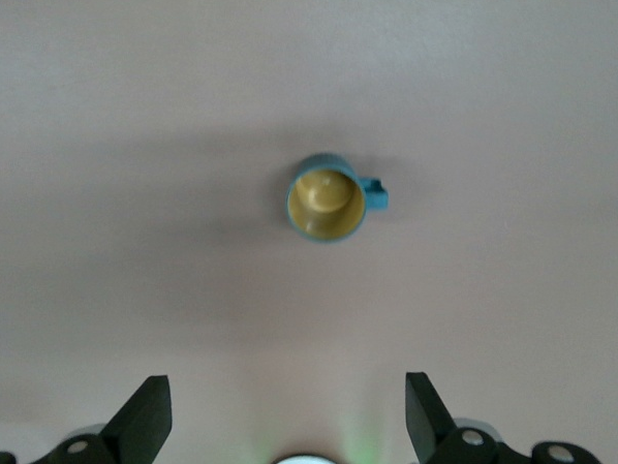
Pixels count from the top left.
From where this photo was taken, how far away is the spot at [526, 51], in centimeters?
43.7 centimeters
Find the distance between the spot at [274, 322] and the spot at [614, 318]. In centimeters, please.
47.5 centimeters
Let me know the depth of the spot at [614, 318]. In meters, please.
0.543 meters
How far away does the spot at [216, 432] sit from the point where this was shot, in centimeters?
65.3 centimeters
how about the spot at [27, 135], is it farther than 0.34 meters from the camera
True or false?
true
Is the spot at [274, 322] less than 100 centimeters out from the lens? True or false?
true
